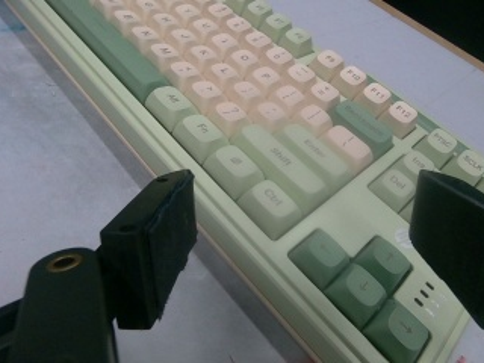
### If the keyboard at (239, 105) were picked up and set down at the green space bar, which way would it have moved across the image: left or right?
left

### Is the Ctrl key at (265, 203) skinnier than 50 mm? True or false?
true

### The Ctrl key stays put; if you carried the green space bar there, would you move it right or left across the image?
right

### The keyboard at (239, 105) remains still. In the picture, must the Ctrl key travel down or up to get to it?
up

### is the Ctrl key down or up from the green space bar in the photo? one word answer
down

